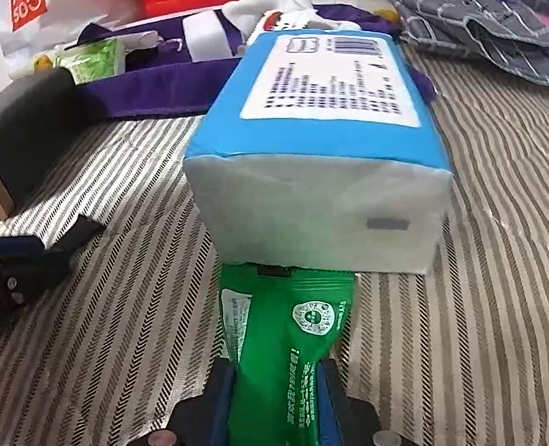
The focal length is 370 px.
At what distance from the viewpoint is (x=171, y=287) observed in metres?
0.157

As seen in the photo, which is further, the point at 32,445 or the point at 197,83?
the point at 197,83

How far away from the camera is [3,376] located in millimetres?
128

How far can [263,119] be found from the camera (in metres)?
0.129

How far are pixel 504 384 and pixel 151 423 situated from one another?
0.133 m

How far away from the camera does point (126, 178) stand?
0.221 m

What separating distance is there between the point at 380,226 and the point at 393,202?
0.012m

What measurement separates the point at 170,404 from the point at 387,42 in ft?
0.713

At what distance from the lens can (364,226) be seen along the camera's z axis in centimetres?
13.0

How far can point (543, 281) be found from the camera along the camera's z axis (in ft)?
0.459

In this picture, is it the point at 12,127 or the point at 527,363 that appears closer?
the point at 527,363

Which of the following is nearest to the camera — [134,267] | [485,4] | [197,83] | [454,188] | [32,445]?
[32,445]

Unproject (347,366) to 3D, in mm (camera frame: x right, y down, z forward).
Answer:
(27, 51, 125)

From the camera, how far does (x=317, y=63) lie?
0.168 meters

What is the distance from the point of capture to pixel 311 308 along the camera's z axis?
0.137 m

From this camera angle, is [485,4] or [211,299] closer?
[211,299]

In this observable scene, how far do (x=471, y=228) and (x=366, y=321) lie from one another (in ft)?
0.254

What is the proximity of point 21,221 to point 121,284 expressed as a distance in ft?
0.364

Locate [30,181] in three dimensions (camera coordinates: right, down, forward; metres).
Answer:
(-0.175, -0.036, 0.226)

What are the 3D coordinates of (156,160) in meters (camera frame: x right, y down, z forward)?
(-0.076, -0.042, 0.231)

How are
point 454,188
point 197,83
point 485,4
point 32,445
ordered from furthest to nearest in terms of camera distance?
point 485,4
point 197,83
point 454,188
point 32,445

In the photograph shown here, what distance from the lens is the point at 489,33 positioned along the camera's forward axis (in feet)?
0.848

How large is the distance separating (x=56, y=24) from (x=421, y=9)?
19.49 inches
